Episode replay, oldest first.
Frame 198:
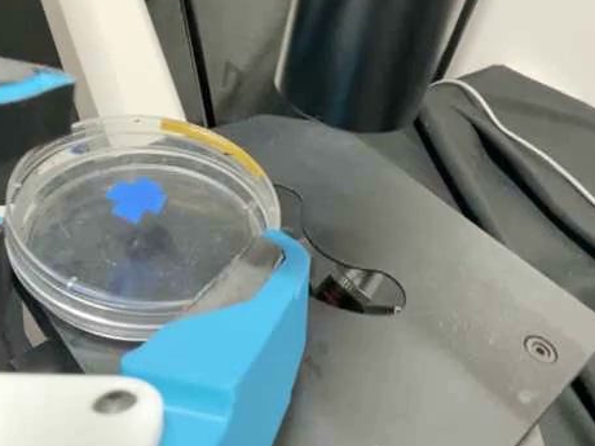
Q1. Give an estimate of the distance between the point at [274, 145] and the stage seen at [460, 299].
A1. about 117 millimetres

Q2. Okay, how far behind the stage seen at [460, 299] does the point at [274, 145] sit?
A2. about 51 millimetres

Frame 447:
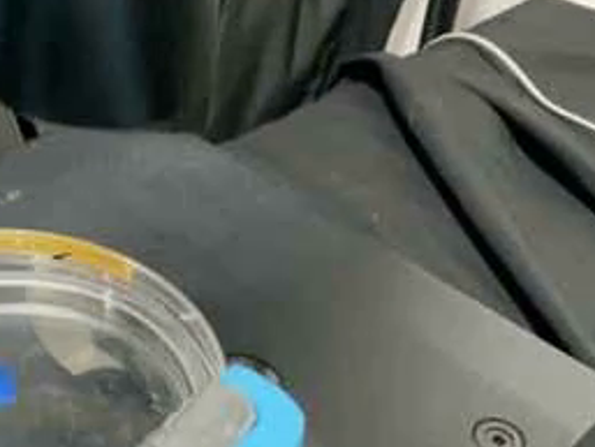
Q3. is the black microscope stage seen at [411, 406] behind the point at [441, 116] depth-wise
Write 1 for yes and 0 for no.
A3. 0

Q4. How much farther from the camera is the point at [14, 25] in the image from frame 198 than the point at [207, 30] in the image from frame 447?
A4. 594 millimetres

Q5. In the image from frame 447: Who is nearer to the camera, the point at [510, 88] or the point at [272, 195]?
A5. the point at [272, 195]

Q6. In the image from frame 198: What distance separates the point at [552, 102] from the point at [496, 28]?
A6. about 170 millimetres

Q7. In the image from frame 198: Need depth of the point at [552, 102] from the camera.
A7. about 849 millimetres

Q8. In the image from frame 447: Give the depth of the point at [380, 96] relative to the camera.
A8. about 786 millimetres

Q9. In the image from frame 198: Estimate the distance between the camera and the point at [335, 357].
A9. about 202 millimetres

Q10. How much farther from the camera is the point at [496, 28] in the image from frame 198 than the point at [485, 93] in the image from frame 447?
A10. 157 millimetres

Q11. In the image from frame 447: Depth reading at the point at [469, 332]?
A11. about 274 millimetres

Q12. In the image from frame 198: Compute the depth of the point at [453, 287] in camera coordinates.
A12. about 237 millimetres

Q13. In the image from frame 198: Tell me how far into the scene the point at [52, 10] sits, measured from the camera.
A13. about 269 millimetres

